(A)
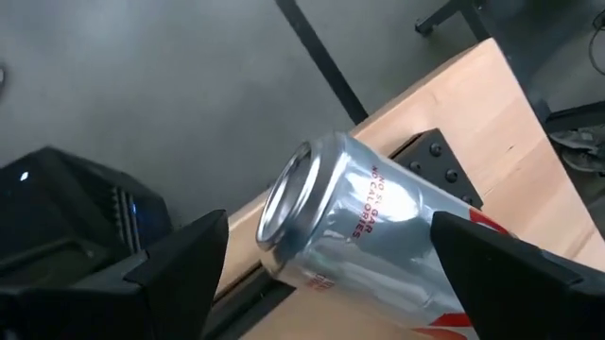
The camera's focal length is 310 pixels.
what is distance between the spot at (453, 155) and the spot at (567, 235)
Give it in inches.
5.5 inches
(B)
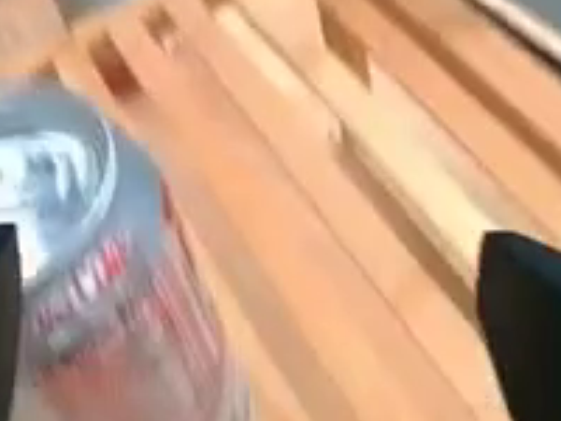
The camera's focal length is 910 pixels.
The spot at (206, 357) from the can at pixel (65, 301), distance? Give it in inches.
2.1 inches
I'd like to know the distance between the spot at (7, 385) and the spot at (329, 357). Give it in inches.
7.4 inches
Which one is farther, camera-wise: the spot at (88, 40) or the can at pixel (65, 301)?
the spot at (88, 40)
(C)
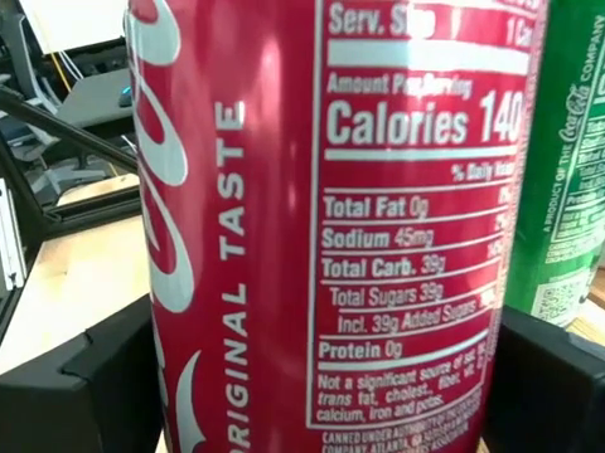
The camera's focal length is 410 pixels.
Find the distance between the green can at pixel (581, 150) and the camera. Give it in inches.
4.3 inches
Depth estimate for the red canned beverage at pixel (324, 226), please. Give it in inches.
2.1 inches
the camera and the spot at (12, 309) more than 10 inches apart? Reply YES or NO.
YES
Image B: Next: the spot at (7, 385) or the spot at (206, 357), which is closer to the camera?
the spot at (7, 385)
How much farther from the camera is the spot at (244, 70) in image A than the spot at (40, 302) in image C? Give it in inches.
21.8 inches
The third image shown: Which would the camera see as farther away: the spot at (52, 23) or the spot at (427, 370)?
the spot at (52, 23)
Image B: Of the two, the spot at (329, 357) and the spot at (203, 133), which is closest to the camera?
the spot at (329, 357)
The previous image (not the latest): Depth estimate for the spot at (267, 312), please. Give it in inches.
11.3 inches
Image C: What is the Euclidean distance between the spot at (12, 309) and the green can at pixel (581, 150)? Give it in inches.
21.9 inches
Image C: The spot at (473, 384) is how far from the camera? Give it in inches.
2.7 inches
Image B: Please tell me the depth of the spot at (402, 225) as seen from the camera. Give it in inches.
11.8 inches
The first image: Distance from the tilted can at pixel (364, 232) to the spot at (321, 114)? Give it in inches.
39.8 inches
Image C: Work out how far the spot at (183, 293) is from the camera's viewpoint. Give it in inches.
2.4 inches
